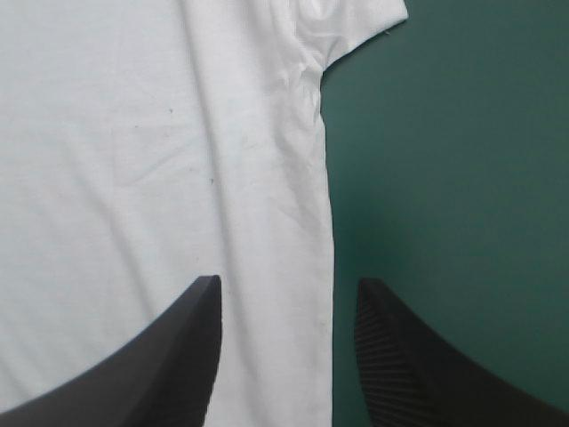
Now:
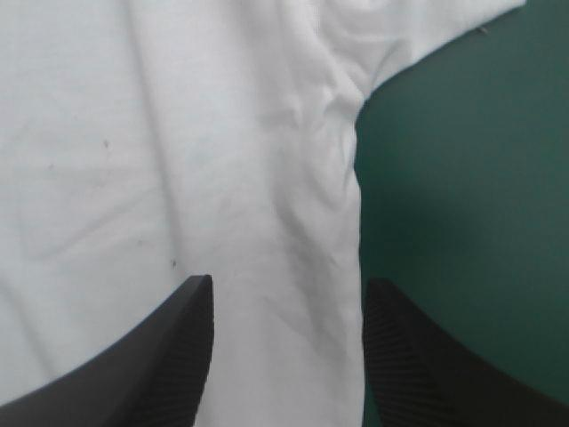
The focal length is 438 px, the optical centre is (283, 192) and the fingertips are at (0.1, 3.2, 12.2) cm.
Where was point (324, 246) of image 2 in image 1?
[304, 158]
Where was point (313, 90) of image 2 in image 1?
[294, 65]
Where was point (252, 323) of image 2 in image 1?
[262, 214]
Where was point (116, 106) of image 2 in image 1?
[177, 87]
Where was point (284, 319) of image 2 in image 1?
[282, 209]
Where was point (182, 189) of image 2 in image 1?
[218, 131]
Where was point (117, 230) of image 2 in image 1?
[177, 163]
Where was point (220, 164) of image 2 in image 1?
[241, 115]
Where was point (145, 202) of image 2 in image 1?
[194, 144]
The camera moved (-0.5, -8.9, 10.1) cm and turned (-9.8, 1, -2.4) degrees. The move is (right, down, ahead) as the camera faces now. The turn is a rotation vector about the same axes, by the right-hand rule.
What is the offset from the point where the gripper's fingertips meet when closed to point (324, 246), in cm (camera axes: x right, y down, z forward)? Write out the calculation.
Match in image 1: (304, 158)
Lens distortion: small
With the camera's turn undone = (304, 158) rotated by (9.8, -1, 2.4) degrees = (300, 82)
Parallax in y = 82 − 246 = -164 px
Pixels from centre = 82 − 192 = -110 px
Depth = (focal length × move down − pixels from centre × move ahead) / parallax = (438 × (-8.9) − (-110) × 10.1) / (-164) = (-3898.2 − (-1111)) / (-164) = -2787.2 / (-164) = 17.0 cm
Right of the camera = (x − centre x) × depth / focal length = (324 − 283) × 17.0 / 438 = 1.6 cm
Down from the camera = (y − centre y) × depth / focal length = (246 − 192) × 17.0 / 438 = 2.1 cm
Offset = (right, down, depth) − fingertips = (1.6, 2.1, 17.0) − (0.1, 3.2, 12.2) = (1.5, -1.1, 4.8) cm
Between the fingers? no
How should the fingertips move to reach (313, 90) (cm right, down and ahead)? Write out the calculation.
Match in image 1: (294, 65)
Lens distortion: small
With the camera's turn undone = (294, 65) rotated by (9.8, -1, 2.4) degrees = (294, -21)
Parallax in y = -21 − 90 = -111 px
Pixels from centre = -21 − 192 = -213 px
Depth = (focal length × move down − pixels from centre × move ahead) / parallax = (438 × (-8.9) − (-213) × 10.1) / (-111) = (-3898.2 − (-2151.3)) / (-111) = -1746.9 / (-111) = 15.7 cm
Right of the camera = (x − centre x) × depth / focal length = (313 − 283) × 15.7 / 438 = 1.1 cm
Down from the camera = (y − centre y) × depth / focal length = (90 − 192) × 15.7 / 438 = -3.7 cm
Offset = (right, down, depth) − fingertips = (1.1, -3.7, 15.7) − (0.1, 3.2, 12.2) = (1.0, -6.9, 3.5) cm
Between the fingers? no
